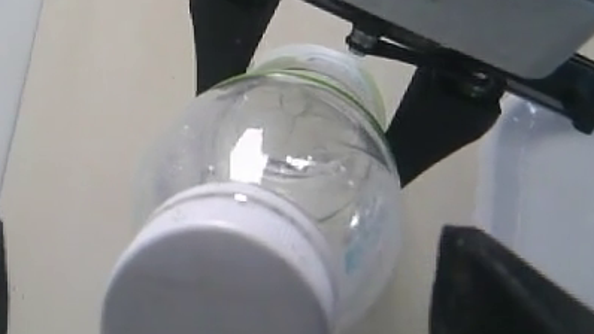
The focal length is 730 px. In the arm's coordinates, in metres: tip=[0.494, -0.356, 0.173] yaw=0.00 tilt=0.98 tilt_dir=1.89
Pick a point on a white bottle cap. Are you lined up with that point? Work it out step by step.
White bottle cap: pixel (220, 297)
Where the gripper would land if lowered vertically: (230, 277)
Error right in the picture ≈ 0.004 m
Error up in the picture ≈ -0.006 m
Picture right, in the arm's axes = (cos(yaw), sin(yaw)) = (cos(0.00), sin(0.00)) = (1.000, 0.000)
Picture up, in the arm's axes = (-sin(yaw), cos(yaw)) = (0.000, 1.000)
Move = error right * picture right + error up * picture up = 0.004 * (1.000, 0.000) + (-0.006) * (0.000, 1.000) = (0.004, -0.006) m
New position = tip + move = (0.494, -0.356) + (0.004, -0.006) = (0.498, -0.362) m
Length of the move = sqrt(0.004^2 + (-0.006)^2) = 0.007 m
Lined up (within 0.02 m)? 0.007 < 0.02, so yes
